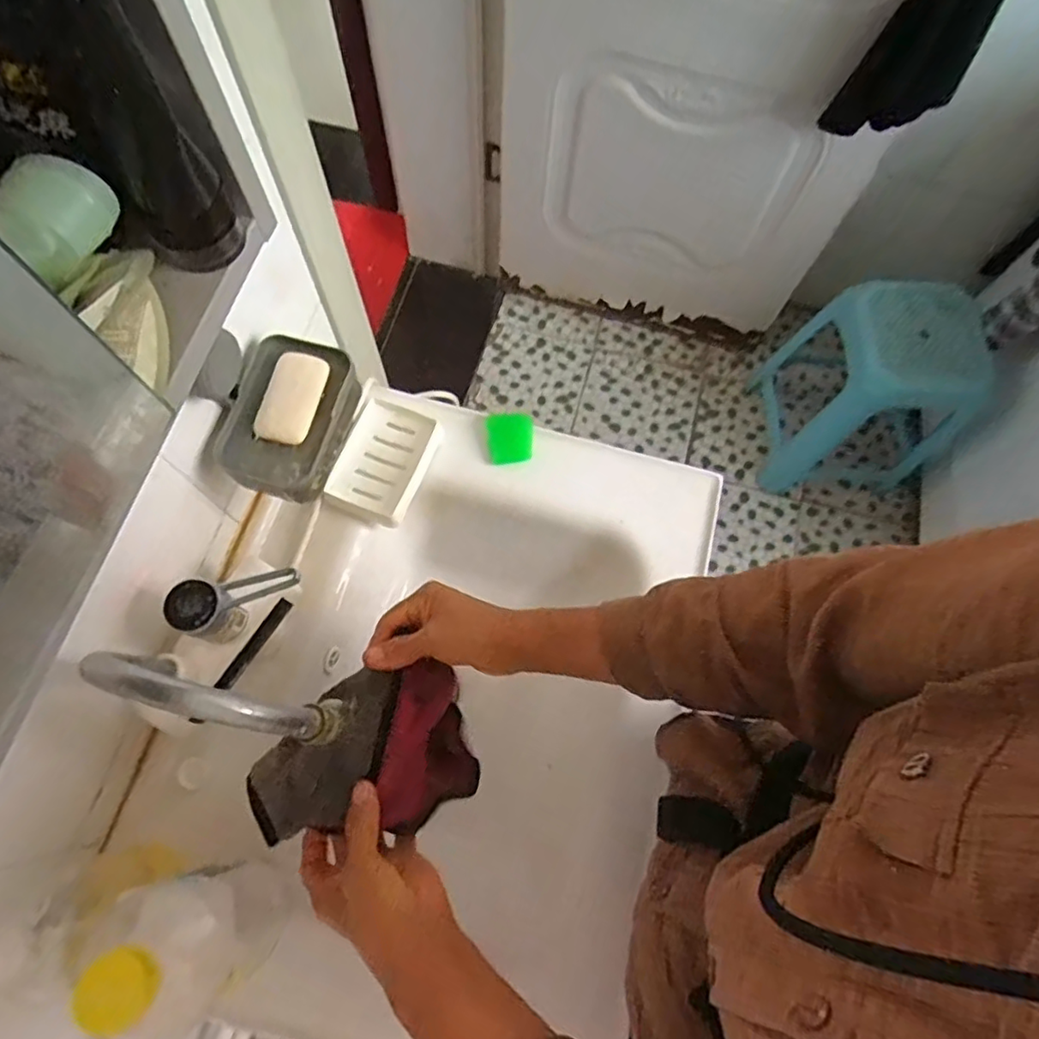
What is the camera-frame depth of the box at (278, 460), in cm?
55.9
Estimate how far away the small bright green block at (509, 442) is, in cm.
68.7
